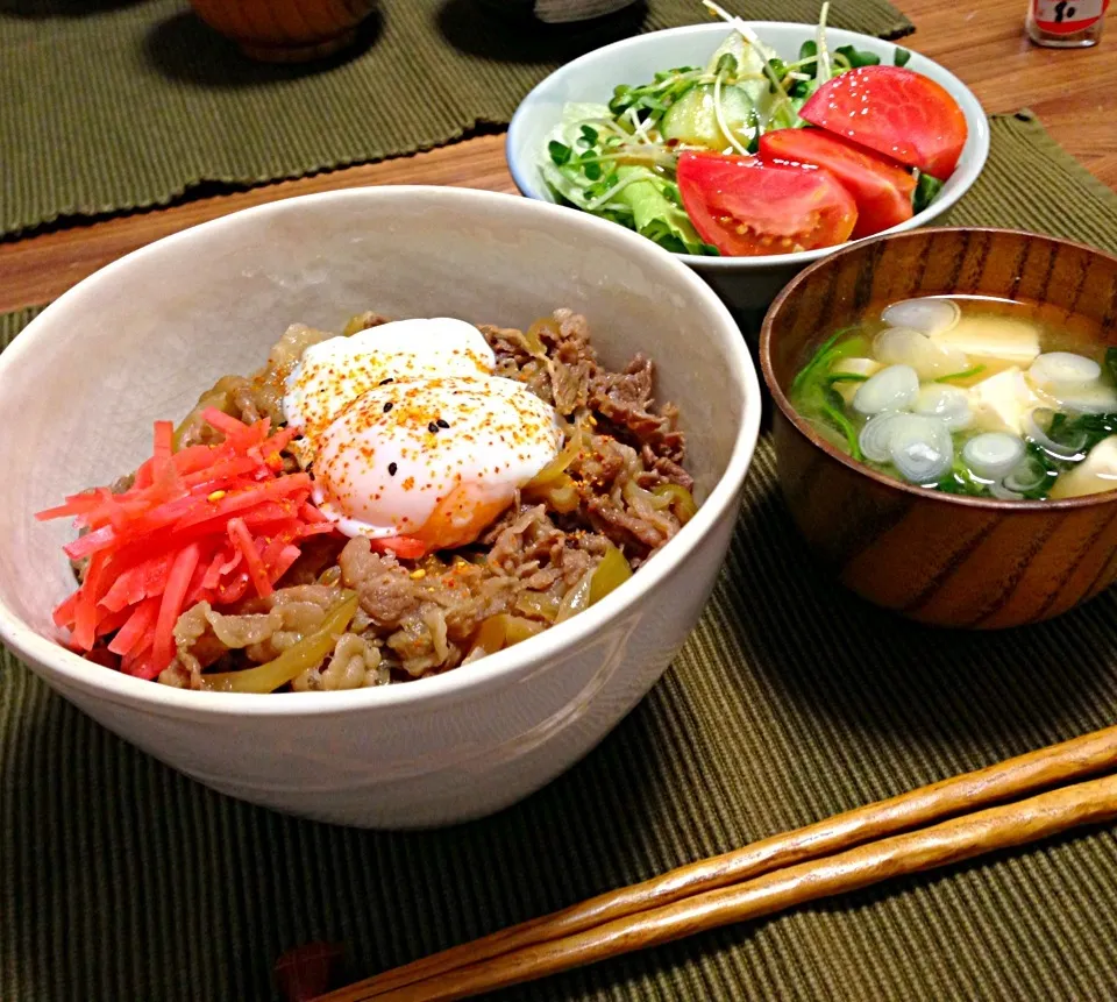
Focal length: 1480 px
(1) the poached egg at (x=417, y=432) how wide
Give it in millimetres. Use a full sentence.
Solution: A gripper closing on the poached egg at (x=417, y=432) needs an opening of about 54 mm.
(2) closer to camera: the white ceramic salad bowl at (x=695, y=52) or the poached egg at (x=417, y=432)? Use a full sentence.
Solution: From the camera's viewpoint, the closer of the white ceramic salad bowl at (x=695, y=52) and the poached egg at (x=417, y=432) is the poached egg.
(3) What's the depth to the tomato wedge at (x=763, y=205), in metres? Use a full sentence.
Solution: Along the camera's viewing axis, the tomato wedge at (x=763, y=205) is 0.435 m out.
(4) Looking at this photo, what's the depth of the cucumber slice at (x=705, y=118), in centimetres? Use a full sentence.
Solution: Seen from the camera, the cucumber slice at (x=705, y=118) lies at a depth of 49.2 cm.
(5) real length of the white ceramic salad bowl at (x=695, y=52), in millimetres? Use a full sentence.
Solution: The physical length of the white ceramic salad bowl at (x=695, y=52) comes to roughly 155 mm.
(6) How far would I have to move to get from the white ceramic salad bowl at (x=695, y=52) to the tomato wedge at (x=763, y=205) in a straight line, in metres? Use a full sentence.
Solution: The tomato wedge at (x=763, y=205) lies at a distance from the white ceramic salad bowl at (x=695, y=52) of about 0.117 m.
